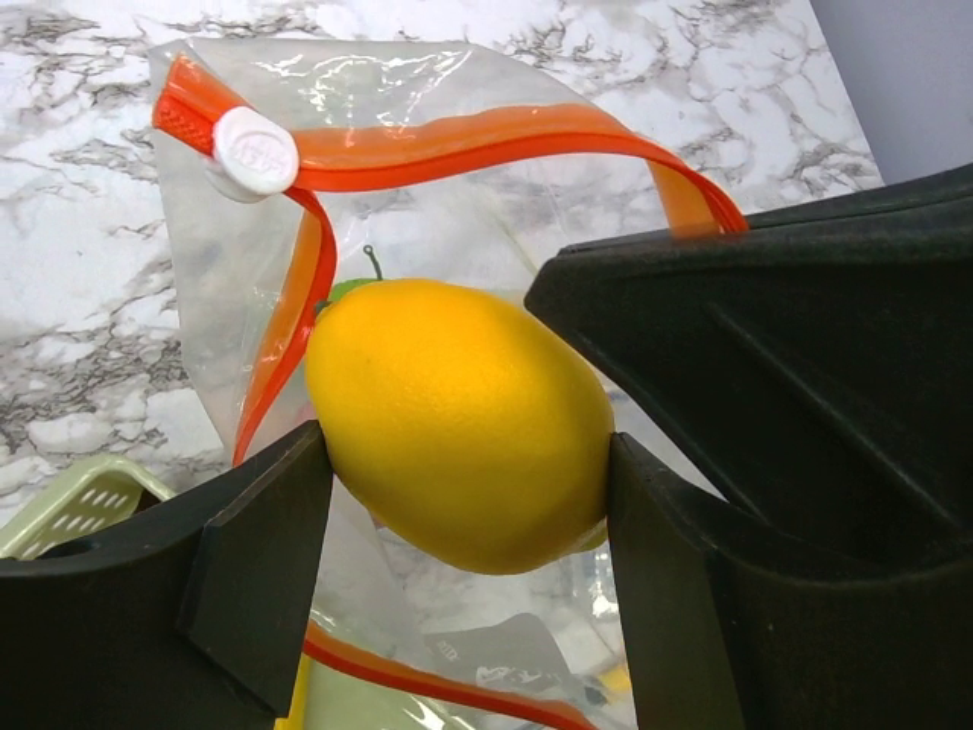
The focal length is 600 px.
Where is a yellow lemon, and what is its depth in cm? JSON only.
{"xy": [467, 425], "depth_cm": 12.2}
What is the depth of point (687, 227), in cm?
10.8
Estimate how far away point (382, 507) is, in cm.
13.5
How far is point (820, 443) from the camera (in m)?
0.10
